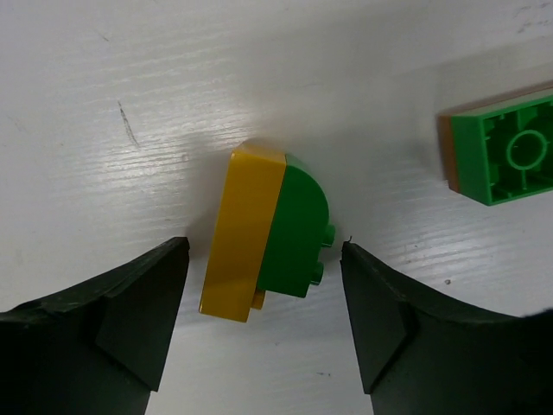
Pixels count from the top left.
To stop the yellow brick near x=256, y=168 from being pushed sideways into the green brick near x=502, y=138, which side of the yellow brick near x=256, y=168 should a stopper go on, right or left, as the camera sees it?
=> Right.
If this photo were turned upside down, would the green brick near x=502, y=138 show up to the right or left of the yellow brick near x=256, y=168?
=> Left.
